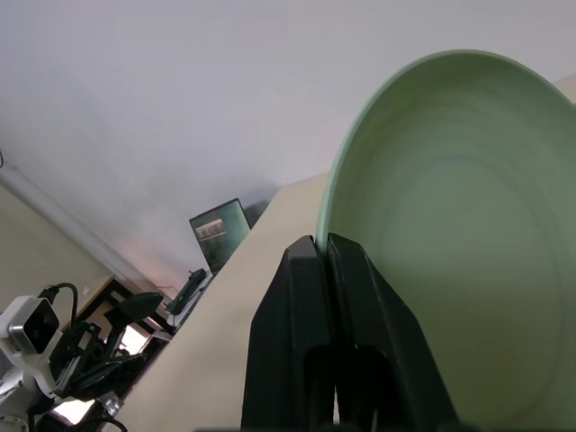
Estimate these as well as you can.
The point at <242, 171> has a depth from the camera of 95.1 centimetres.
The distance from the camera to the green plate at <451, 225> is 14.0 centimetres.
The range from the camera to the point at <109, 380> is 36.2 centimetres.
Looking through the camera, the point at <337, 254> is about 8.1 centimetres away.
Seen from the camera, the point at <417, 132> lies at a depth of 13.6 centimetres.
The estimated depth of the point at <337, 286> from the camera is 7.4 centimetres.
